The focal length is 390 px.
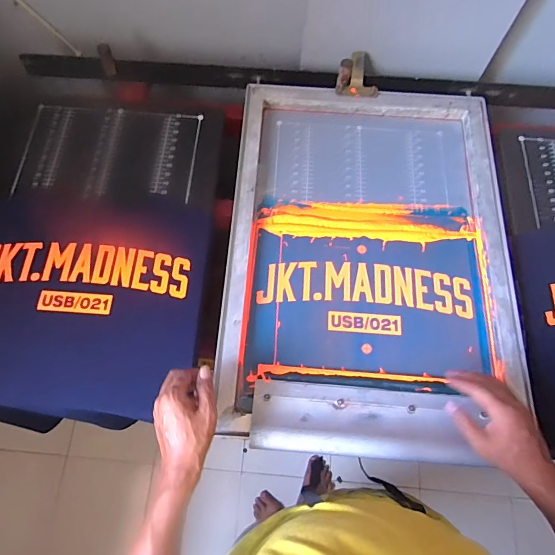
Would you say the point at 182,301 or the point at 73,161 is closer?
the point at 182,301

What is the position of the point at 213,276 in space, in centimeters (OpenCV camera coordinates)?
(-10.8, 0.1, 63.5)

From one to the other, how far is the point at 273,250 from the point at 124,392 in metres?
0.34

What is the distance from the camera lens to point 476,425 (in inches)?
18.80

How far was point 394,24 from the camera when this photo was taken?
0.82m

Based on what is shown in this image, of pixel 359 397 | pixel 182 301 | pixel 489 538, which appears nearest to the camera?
pixel 359 397

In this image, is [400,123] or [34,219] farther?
[400,123]

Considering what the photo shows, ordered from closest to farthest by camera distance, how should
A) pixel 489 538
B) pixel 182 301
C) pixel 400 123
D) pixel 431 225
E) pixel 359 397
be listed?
pixel 359 397 → pixel 182 301 → pixel 431 225 → pixel 400 123 → pixel 489 538

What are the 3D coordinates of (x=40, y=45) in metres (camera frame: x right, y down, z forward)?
(-0.521, -0.503, 0.864)

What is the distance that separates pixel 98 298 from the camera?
625 mm

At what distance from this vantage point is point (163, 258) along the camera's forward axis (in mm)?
660

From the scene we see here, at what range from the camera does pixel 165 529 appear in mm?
383

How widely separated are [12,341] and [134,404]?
8.46 inches

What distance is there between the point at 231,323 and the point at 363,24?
671mm

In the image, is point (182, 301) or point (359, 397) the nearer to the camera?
point (359, 397)

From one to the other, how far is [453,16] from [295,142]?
1.205 ft

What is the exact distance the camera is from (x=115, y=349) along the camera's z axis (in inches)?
24.48

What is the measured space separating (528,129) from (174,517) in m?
1.05

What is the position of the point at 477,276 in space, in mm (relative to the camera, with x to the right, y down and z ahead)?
(336, 2, 671)

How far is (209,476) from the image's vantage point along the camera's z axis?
1182mm

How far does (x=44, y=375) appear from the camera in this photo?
1.965 ft

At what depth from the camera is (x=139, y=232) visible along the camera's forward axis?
67.8cm

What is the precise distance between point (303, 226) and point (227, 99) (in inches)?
14.96
